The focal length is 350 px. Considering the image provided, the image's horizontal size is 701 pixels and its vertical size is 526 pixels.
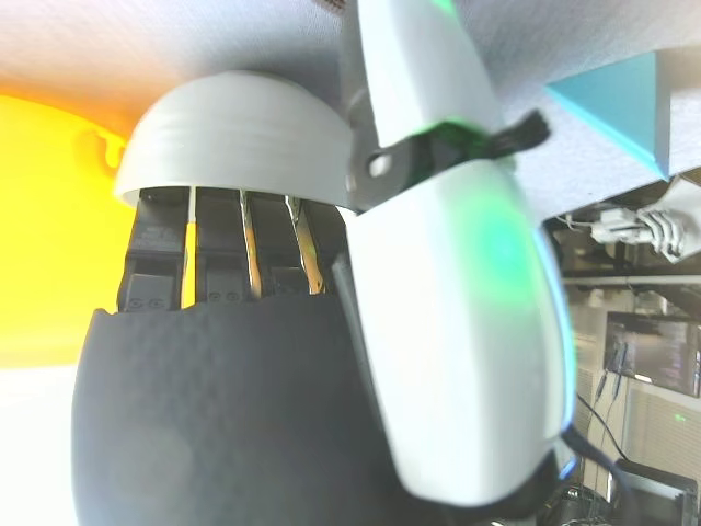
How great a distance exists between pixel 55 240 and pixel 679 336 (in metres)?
2.525

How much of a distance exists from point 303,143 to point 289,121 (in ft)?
0.035

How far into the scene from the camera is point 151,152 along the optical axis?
121 millimetres

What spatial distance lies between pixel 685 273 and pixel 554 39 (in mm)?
1920

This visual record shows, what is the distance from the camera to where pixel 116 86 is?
16.2 centimetres

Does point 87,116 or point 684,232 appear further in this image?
point 684,232

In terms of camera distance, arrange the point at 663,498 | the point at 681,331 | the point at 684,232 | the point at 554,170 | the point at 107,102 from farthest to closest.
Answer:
the point at 681,331 > the point at 684,232 > the point at 663,498 > the point at 554,170 > the point at 107,102

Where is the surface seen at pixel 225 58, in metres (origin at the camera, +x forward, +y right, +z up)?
(0.142, -0.053, 0.093)

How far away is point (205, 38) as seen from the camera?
0.131 meters

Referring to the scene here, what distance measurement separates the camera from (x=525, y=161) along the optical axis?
0.231 m

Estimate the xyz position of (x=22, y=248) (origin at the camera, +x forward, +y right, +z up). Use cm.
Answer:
(16.2, -16.1, 1.7)

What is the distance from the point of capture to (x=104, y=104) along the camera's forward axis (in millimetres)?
179

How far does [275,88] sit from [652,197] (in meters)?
1.006

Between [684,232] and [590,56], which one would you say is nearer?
[590,56]

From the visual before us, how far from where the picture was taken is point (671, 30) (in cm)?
10.9

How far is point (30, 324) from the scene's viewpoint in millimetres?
161

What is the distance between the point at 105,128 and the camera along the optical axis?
205mm

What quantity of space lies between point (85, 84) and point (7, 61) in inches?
1.21

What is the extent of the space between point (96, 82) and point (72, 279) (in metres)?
0.100

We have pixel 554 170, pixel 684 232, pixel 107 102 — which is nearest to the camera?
pixel 107 102

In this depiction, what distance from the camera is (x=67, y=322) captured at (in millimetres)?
174

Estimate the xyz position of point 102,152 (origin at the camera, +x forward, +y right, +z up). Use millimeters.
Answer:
(199, -147, 77)

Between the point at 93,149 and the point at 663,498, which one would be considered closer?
the point at 93,149
